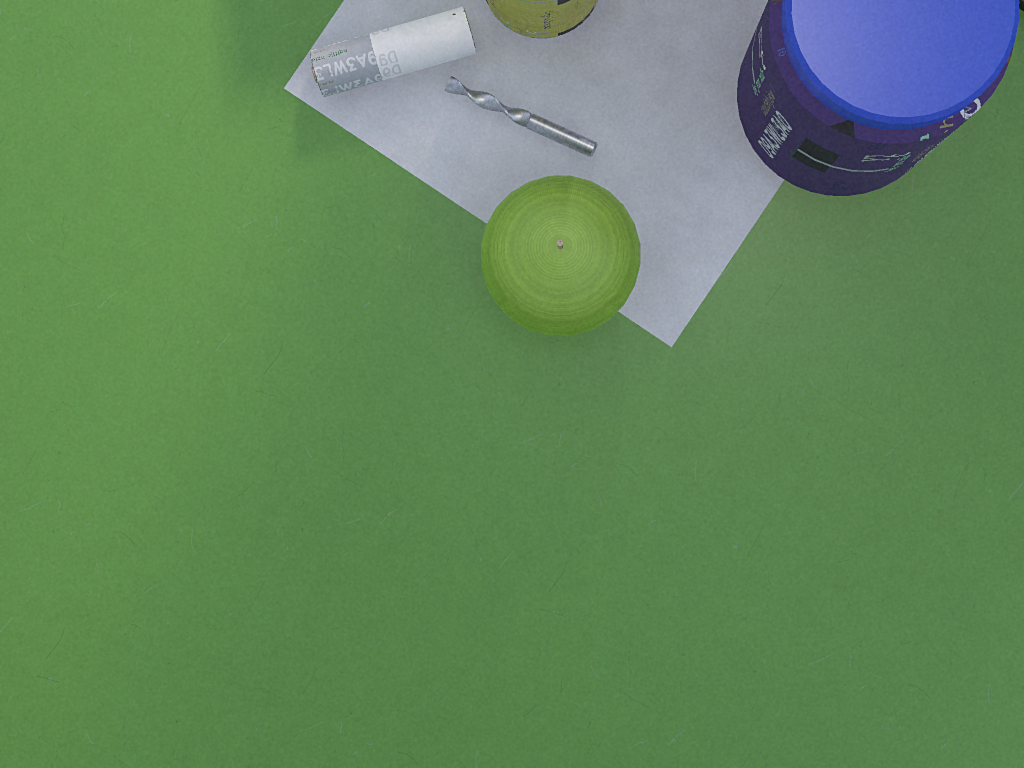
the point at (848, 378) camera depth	73.5 cm
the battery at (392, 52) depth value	72.8 cm
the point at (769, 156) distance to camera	71.8 cm
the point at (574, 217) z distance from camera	68.2 cm
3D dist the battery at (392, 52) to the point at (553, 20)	7.1 cm
